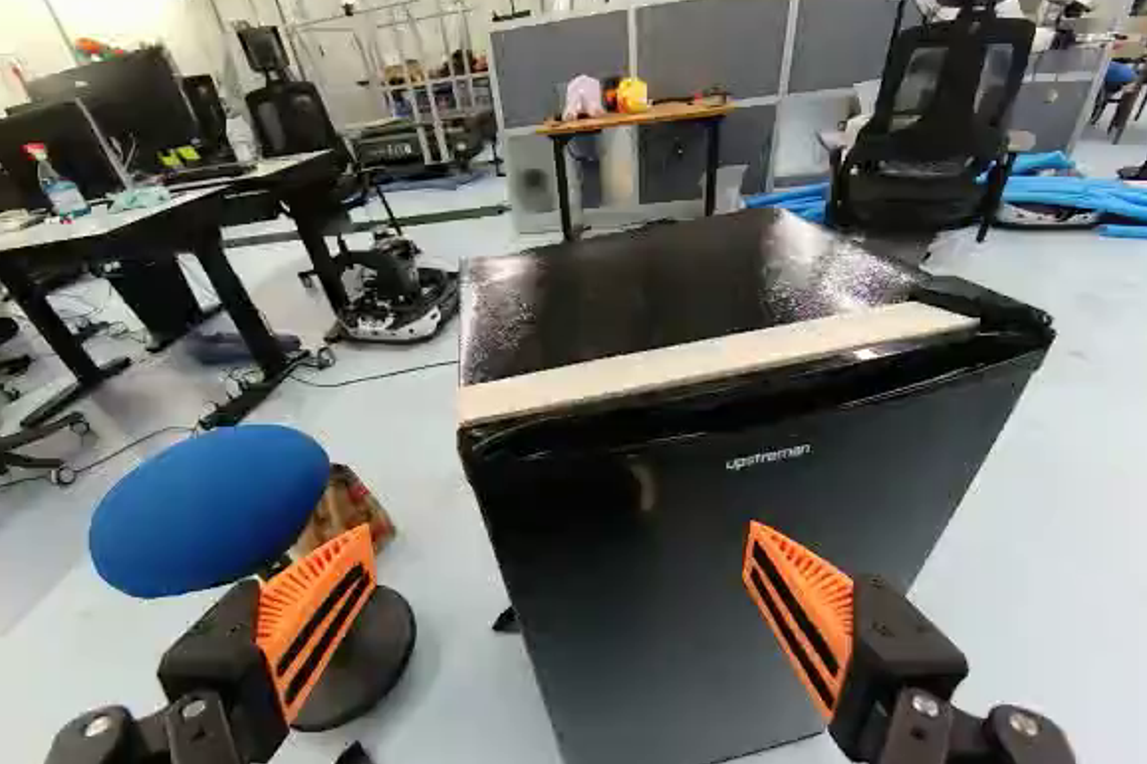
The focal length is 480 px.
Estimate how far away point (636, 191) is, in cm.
306.7
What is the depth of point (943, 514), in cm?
47.0
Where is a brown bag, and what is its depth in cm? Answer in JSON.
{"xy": [348, 505], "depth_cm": 115.7}
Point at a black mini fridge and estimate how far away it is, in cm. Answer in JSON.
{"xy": [675, 383], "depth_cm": 36.1}
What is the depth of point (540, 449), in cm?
34.4
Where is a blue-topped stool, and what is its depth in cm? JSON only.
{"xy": [211, 512], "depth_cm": 61.8}
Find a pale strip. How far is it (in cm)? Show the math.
Location: (709, 360)
Edges: (458, 406), (954, 313)
Span in pixels = √((954 − 458)² + (406 − 313)²) = 505 px
Physical span ≈ 41.2 cm
Distance = focal length × physical span / span in pixels = 480 × 41.2 / 505 = 39.2 cm
